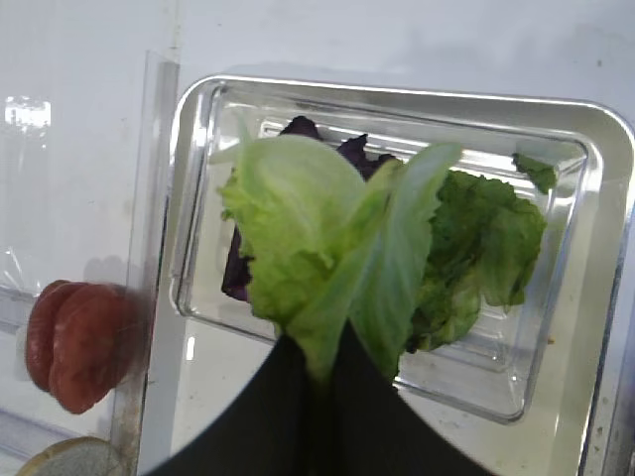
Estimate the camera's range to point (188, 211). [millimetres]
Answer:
327mm
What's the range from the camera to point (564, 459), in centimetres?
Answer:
26cm
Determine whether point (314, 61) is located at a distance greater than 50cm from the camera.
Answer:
no
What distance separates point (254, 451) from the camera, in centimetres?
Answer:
7cm
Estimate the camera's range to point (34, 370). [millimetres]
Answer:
294mm
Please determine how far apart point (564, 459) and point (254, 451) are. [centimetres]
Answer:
25cm
